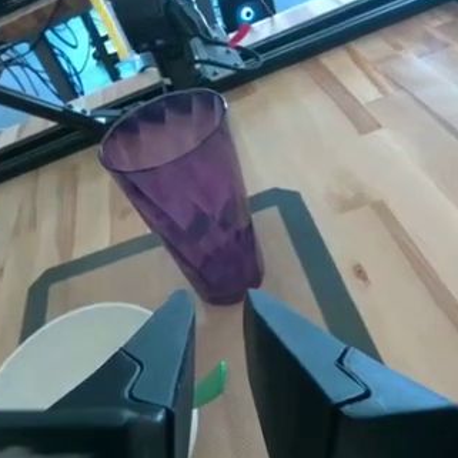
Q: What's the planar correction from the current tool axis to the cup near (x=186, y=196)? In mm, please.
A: left: 10 and down: 23
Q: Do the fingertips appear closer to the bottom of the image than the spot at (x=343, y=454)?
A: no
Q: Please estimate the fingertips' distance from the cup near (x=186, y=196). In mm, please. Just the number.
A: 188
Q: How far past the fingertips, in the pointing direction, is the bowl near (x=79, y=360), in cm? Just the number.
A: 18.9
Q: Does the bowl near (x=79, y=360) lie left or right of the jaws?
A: left
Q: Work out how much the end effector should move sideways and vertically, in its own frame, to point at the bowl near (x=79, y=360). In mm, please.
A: left: 87 and down: 148
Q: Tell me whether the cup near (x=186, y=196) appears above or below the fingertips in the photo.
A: above
